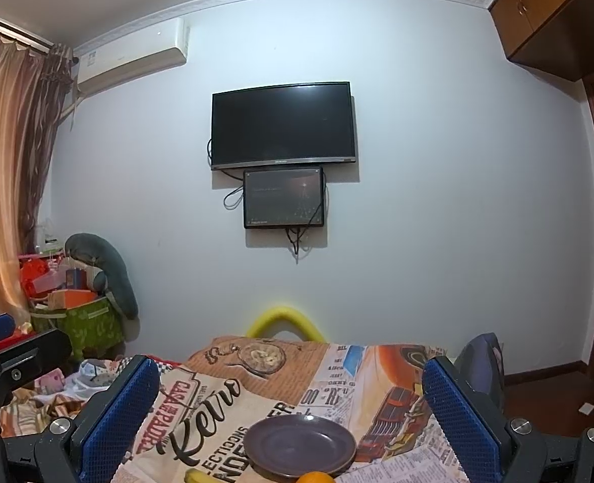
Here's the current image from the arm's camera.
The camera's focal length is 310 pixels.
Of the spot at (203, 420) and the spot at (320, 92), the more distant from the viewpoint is the spot at (320, 92).
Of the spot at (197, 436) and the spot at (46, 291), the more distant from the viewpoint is the spot at (46, 291).
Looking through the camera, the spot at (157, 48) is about 1.47 metres away.
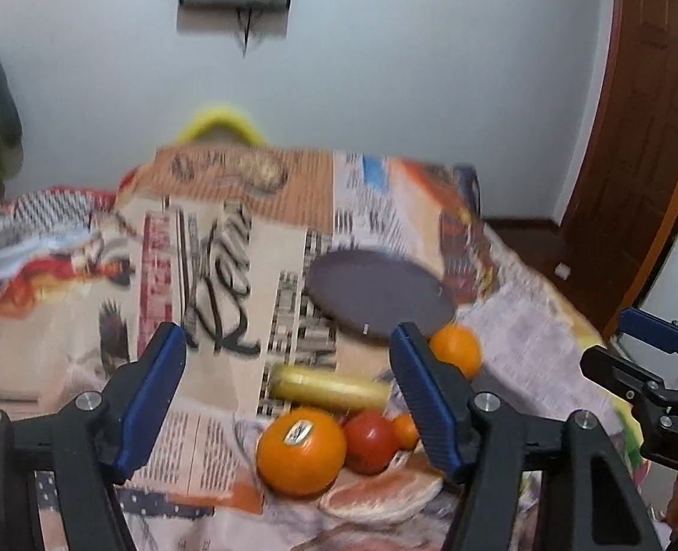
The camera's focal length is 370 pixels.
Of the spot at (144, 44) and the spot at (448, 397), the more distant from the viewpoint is the spot at (144, 44).
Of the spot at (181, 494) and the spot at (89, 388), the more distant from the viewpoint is the spot at (89, 388).
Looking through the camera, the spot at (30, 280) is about 0.29 metres away.
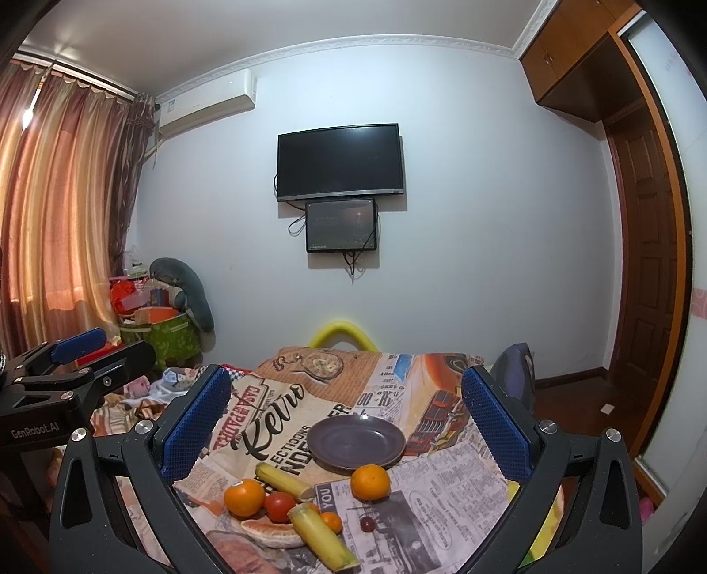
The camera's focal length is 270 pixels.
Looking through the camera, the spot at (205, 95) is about 1.38 metres away.
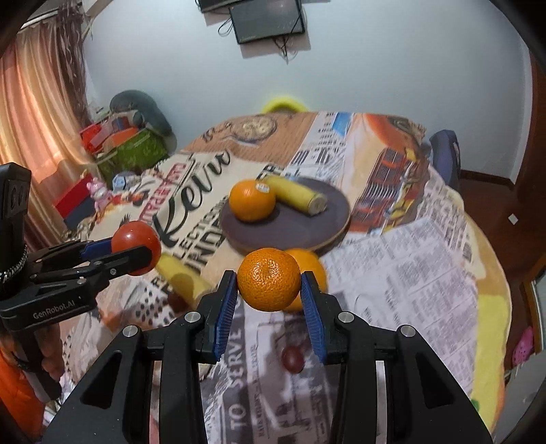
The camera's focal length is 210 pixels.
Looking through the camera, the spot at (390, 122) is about 0.44 metres away.
